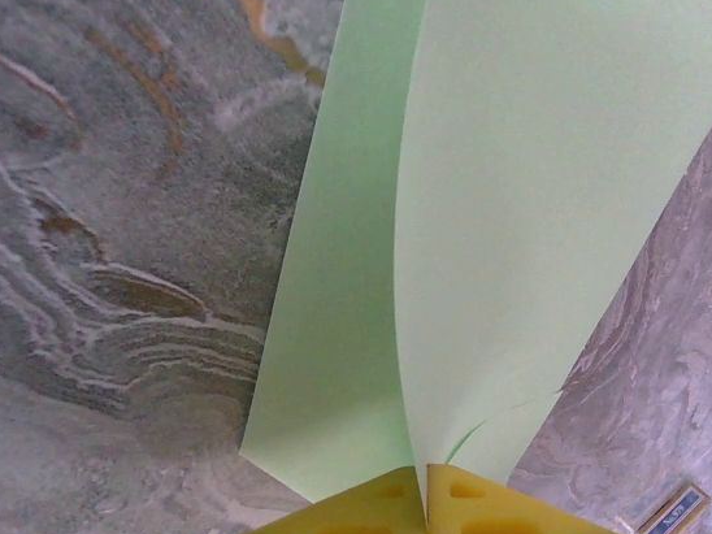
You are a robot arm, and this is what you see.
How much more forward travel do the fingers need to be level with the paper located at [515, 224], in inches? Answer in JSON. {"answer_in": 1.1}
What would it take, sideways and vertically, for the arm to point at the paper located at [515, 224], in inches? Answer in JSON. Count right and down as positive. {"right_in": 0.7, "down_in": -1.7}
